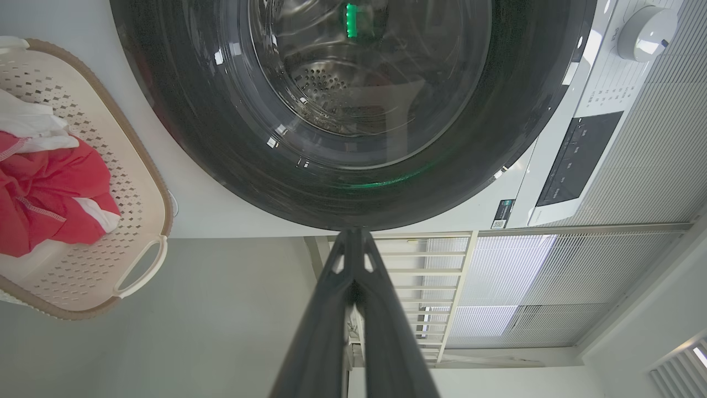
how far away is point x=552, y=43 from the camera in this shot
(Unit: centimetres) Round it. 25
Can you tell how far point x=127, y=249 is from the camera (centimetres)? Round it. 39
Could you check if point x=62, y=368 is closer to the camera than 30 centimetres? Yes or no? No
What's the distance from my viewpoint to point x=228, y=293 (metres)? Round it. 0.84
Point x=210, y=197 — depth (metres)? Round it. 0.44
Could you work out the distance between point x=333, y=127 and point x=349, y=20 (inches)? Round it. 5
